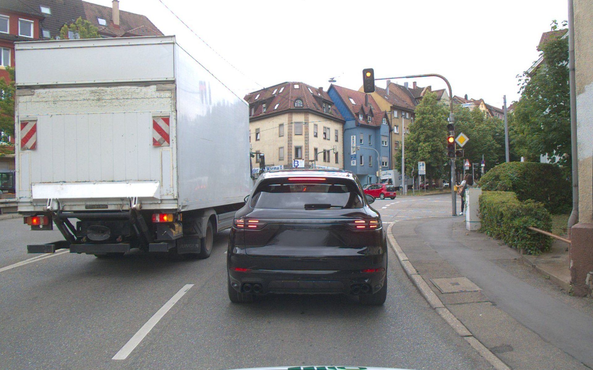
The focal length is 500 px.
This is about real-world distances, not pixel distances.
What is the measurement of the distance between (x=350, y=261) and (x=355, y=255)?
6.9 inches

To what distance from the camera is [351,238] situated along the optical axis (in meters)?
5.54

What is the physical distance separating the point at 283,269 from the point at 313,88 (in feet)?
240

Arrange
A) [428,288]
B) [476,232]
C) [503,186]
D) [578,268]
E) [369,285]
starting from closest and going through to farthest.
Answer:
[369,285], [578,268], [428,288], [476,232], [503,186]

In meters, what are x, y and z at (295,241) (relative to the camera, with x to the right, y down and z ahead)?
(-0.06, 0.63, 5.59)

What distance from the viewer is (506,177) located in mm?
15612

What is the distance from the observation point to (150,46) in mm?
7294

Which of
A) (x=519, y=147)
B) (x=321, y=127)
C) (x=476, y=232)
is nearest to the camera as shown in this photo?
(x=476, y=232)

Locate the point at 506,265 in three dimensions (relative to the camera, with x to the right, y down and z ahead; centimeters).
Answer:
(330, 129, 802)

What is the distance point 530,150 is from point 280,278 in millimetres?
13932

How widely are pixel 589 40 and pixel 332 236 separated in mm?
4137

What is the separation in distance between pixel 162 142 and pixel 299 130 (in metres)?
62.4

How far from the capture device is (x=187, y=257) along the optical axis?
927 centimetres

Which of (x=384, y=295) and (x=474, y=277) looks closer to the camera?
(x=384, y=295)

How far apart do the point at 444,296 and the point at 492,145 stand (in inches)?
2658

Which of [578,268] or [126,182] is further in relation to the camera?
[126,182]

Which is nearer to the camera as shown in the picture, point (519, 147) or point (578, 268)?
point (578, 268)

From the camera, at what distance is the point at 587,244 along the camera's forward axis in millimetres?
6206

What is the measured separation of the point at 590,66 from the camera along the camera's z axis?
6.36 m

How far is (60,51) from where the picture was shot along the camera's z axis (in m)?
7.36

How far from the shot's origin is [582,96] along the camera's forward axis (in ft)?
20.6

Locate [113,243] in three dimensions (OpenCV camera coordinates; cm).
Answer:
(-292, 91, 775)

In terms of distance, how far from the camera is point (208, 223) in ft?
31.2
